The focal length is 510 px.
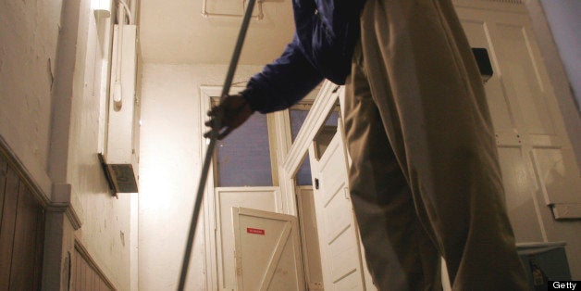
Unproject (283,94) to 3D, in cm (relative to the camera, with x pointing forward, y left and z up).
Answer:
(129, 2, 13)

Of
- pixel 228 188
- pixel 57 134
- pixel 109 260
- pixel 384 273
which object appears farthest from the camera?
pixel 228 188

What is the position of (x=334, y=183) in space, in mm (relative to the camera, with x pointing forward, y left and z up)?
(3680, -315, -269)

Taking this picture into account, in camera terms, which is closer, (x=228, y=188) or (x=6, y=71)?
(x=6, y=71)

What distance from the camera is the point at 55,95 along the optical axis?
5.39 ft

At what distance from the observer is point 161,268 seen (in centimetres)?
475

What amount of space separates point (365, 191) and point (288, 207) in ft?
14.1

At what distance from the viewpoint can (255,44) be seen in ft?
18.7

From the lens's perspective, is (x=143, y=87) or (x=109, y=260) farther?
(x=143, y=87)

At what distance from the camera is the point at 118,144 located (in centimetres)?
285

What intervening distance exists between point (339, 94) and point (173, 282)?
2438 mm

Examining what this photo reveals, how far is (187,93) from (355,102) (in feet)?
15.5

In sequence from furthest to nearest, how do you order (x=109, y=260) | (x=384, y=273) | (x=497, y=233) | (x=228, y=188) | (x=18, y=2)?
(x=228, y=188), (x=109, y=260), (x=18, y=2), (x=384, y=273), (x=497, y=233)

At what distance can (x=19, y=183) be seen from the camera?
1.21m

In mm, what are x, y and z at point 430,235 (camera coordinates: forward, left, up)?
(870, -238, -153)

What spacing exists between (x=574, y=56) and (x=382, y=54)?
1.42ft

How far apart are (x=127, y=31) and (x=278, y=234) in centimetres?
246

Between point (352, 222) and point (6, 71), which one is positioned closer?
point (6, 71)

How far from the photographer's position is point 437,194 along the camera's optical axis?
80 centimetres

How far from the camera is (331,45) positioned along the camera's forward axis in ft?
3.62

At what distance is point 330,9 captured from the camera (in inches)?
41.3

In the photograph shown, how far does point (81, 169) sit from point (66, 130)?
423 millimetres

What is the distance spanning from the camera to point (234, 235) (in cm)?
453
